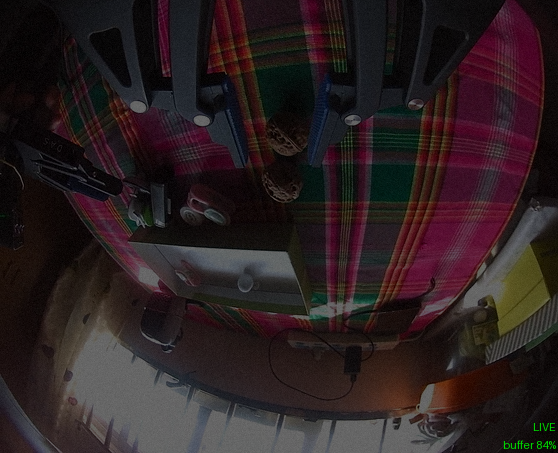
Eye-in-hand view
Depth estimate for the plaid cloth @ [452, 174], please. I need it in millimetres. 134
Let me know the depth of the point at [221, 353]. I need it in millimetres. 531
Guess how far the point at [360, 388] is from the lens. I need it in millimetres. 391
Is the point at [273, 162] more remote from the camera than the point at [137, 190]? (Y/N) N
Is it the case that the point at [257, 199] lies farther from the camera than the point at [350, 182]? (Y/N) Y
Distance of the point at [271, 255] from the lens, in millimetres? 251
